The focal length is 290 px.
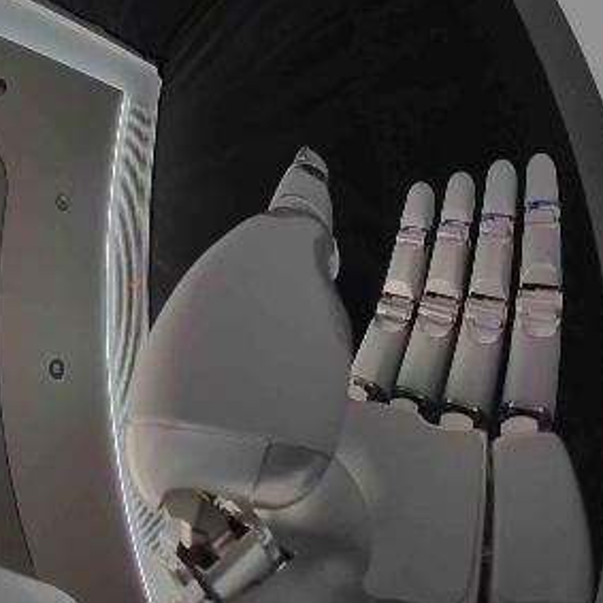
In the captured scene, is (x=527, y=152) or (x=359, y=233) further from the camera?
(x=359, y=233)

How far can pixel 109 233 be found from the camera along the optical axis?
1.274 m

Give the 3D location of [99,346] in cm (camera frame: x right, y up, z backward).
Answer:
(-98.0, -21.3, -122.8)

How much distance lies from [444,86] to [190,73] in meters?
1.239

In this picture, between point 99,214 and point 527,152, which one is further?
point 99,214

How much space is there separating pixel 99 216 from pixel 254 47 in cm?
101.3

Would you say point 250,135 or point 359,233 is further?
point 250,135

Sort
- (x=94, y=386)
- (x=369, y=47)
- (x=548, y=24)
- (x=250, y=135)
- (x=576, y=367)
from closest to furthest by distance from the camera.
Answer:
1. (x=548, y=24)
2. (x=576, y=367)
3. (x=369, y=47)
4. (x=250, y=135)
5. (x=94, y=386)

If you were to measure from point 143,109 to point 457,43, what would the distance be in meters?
1.645

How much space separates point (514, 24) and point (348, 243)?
1.817 feet

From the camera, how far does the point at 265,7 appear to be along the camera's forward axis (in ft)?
2.774

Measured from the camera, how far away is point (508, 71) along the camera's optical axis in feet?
1.292

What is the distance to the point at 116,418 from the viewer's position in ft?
4.079

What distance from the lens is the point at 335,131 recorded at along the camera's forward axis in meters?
0.662

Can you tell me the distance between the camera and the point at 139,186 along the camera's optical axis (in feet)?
4.546

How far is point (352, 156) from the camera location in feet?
2.082

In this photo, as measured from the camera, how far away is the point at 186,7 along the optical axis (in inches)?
45.13

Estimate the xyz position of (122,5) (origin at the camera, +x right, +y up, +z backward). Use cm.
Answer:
(-101.5, 118.4, -102.7)

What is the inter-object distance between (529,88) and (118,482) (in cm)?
193.1

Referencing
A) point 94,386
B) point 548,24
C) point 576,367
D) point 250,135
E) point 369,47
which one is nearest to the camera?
point 548,24

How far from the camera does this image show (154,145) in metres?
1.417

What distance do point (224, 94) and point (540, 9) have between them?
3.549 feet

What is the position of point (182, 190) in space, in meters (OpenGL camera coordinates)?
(-0.534, 0.372, -1.173)
